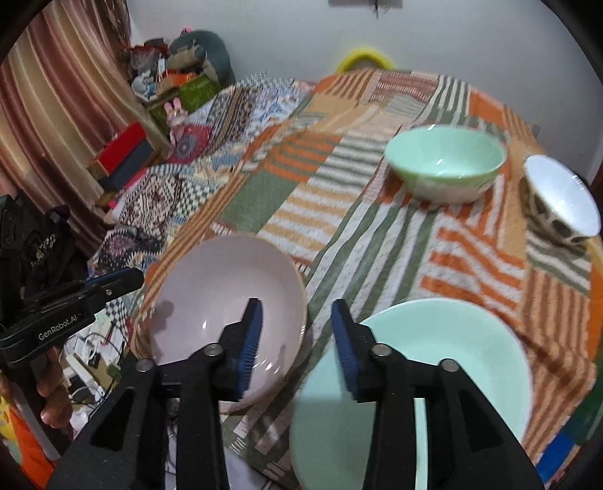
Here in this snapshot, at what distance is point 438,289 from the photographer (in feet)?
0.538

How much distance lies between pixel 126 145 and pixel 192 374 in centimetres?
102.7

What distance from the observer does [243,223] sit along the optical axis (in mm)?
280

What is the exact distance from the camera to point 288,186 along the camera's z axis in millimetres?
299

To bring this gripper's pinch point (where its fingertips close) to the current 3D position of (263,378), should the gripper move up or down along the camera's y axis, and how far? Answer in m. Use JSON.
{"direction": "down", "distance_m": 0.064}

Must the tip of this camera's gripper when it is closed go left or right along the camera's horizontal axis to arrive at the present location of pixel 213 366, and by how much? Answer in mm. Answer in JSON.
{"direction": "left", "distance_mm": 29}

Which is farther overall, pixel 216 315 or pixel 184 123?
pixel 184 123

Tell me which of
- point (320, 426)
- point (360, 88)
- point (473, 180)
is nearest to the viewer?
point (320, 426)

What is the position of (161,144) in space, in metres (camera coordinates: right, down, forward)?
(-0.933, -0.741, 1.307)

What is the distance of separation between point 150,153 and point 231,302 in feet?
3.152

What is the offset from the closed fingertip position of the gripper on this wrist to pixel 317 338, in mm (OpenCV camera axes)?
(18, 38, 57)

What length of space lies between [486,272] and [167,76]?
155.5 centimetres

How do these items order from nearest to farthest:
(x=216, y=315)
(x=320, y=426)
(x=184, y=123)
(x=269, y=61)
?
(x=320, y=426) → (x=216, y=315) → (x=184, y=123) → (x=269, y=61)

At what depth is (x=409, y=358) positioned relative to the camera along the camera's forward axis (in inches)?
5.64

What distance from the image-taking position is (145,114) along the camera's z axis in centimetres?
113.4

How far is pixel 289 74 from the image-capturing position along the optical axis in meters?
1.194

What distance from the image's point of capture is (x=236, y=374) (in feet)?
0.226

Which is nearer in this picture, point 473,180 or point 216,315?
point 473,180

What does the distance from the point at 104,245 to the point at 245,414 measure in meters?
0.614

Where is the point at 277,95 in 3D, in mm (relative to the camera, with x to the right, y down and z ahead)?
(-61, -544, 689)

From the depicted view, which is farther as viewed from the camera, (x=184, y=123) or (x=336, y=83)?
(x=184, y=123)

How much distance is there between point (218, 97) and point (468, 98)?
2.805ft

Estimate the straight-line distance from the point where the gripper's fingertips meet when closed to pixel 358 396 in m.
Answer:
0.069

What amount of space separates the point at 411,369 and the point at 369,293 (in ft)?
0.389

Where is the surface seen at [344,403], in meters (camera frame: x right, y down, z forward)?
(0.034, 0.106, 0.134)

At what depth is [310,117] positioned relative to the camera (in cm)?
49.6

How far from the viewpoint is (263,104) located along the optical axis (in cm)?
71.0
